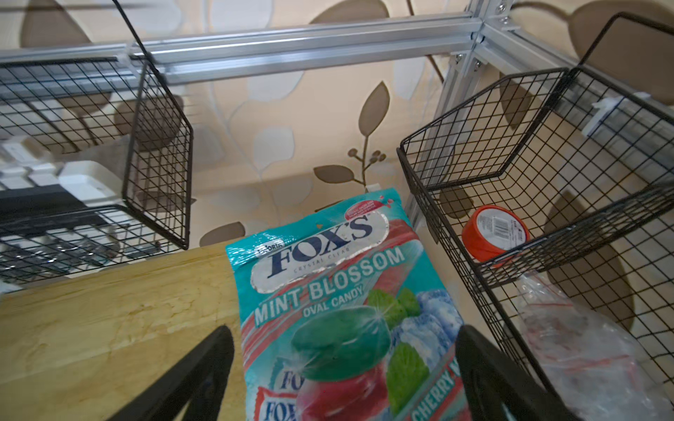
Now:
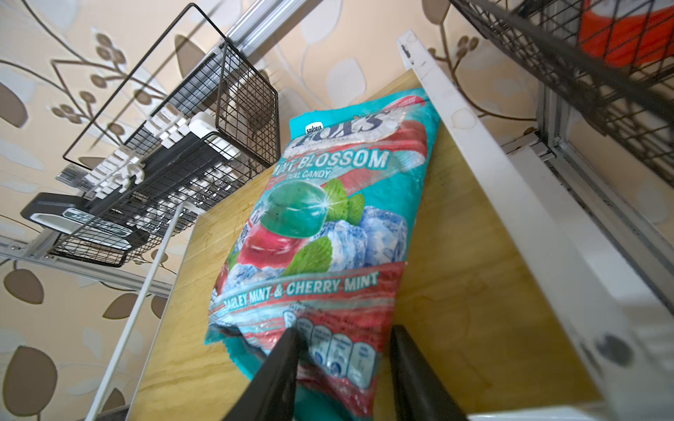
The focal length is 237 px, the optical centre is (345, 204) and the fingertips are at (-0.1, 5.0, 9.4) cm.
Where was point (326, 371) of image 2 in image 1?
out of view
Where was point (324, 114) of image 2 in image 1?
[280, 230]
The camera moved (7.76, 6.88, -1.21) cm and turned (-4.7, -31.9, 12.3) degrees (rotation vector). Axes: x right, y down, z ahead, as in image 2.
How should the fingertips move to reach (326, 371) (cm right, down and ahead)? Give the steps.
In image 1: out of view, so can't triangulate
Depth ≈ 8.1 cm
Right of the camera ≈ -0.7 cm
Down from the camera ≈ 5.4 cm
Offset = (right, down, depth) − fingertips = (-0.7, 5.4, 8.1) − (-0.1, 5.0, 9.4) = (-0.6, 0.4, -1.3) cm
Is that point where the fingertips would close? yes
